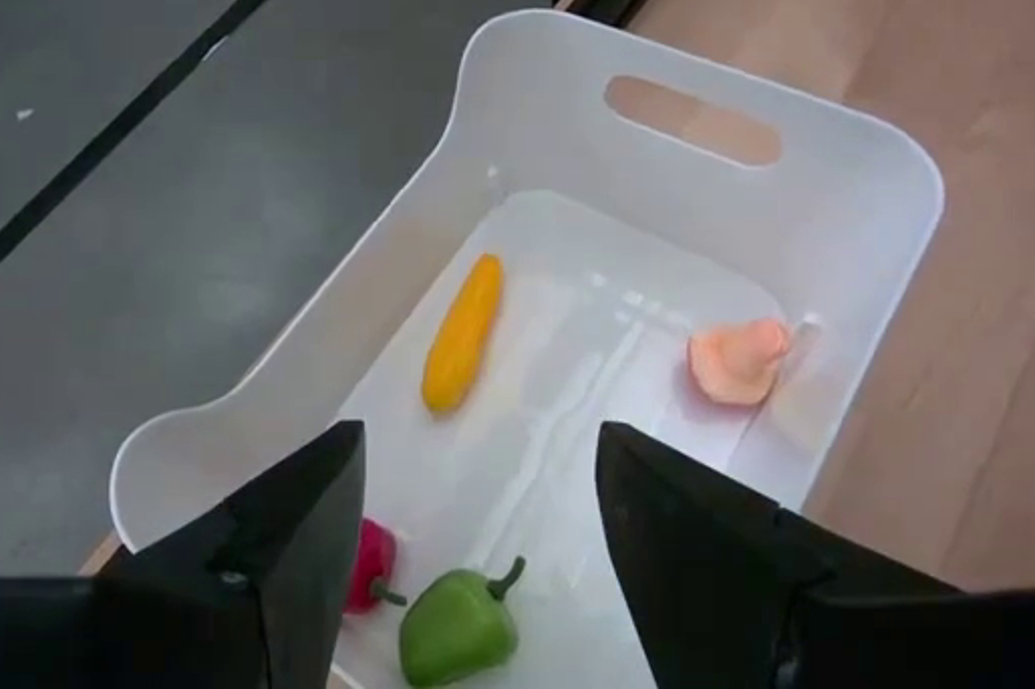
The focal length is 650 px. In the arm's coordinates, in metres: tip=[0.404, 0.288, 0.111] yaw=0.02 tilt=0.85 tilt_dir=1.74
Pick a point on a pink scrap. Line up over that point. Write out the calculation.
Pink scrap: at (737, 359)
Going straight down, the gripper lands at: (521, 558)
Gap right in the picture ≈ 0.074 m
Gap up in the picture ≈ 0.055 m
Picture right, in the arm's axes = (cos(yaw), sin(yaw)) = (cos(0.02), sin(0.02)) = (1.000, 0.020)
Picture up, in the arm's axes = (-sin(yaw), cos(yaw)) = (-0.020, 1.000)
Move = gap right × picture right + gap up × picture up = 0.074 × (1.000, 0.020) + 0.055 × (-0.020, 1.000) = (0.073, 0.056) m
New position = tip + move = (0.404, 0.288) + (0.073, 0.056) = (0.477, 0.344) m
Length of the move = √(0.073² + 0.056²) = 0.092 m
Already lined up (within 0.02 m)? 0.092 ≥ 0.02, so no
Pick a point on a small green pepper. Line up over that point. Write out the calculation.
Small green pepper: at (456, 623)
Going straight down, the gripper lands at: (521, 558)
Gap right in the picture ≈ -0.018 m
Gap up in the picture ≈ -0.021 m
Picture right, in the arm's axes = (cos(yaw), sin(yaw)) = (cos(0.02), sin(0.02)) = (1.000, 0.020)
Picture up, in the arm's axes = (-sin(yaw), cos(yaw)) = (-0.020, 1.000)
Move = gap right × picture right + gap up × picture up = -0.018 × (1.000, 0.020) + (-0.021) × (-0.020, 1.000) = (-0.018, -0.021) m
New position = tip + move = (0.404, 0.288) + (-0.018, -0.021) = (0.386, 0.267) m
Length of the move = √((-0.018)² + (-0.021)²) = 0.028 m
Already lined up (within 0.02 m)? 0.028 ≥ 0.02, so no
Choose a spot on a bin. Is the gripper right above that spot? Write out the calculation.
Bin: at (826, 204)
Going straight down, the gripper lands at: (521, 558)
Gap right in the picture ≈ 0.100 m
Gap up in the picture ≈ 0.090 m
Picture right, in the arm's axes = (cos(yaw), sin(yaw)) = (cos(0.02), sin(0.02)) = (1.000, 0.020)
Picture up, in the arm's axes = (-sin(yaw), cos(yaw)) = (-0.020, 1.000)
Move = gap right × picture right + gap up × picture up = 0.100 × (1.000, 0.020) + 0.090 × (-0.020, 1.000) = (0.098, 0.092) m
New position = tip + move = (0.404, 0.288) + (0.098, 0.092) = (0.502, 0.380) m
Length of the move = √(0.098² + 0.092²) = 0.134 m
Lined up (within 0.02 m)? 0.134 ≥ 0.02, so no
